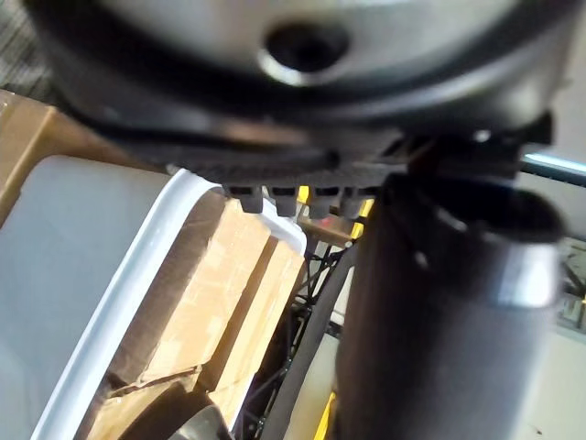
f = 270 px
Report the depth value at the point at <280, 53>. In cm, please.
4.2 cm.

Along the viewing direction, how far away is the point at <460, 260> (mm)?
43 mm.

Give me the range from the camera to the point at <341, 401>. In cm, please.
6.8 cm.

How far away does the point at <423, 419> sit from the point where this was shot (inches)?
2.0 in.

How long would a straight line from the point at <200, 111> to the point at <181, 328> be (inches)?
12.9 in.

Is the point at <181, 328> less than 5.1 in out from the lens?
No.

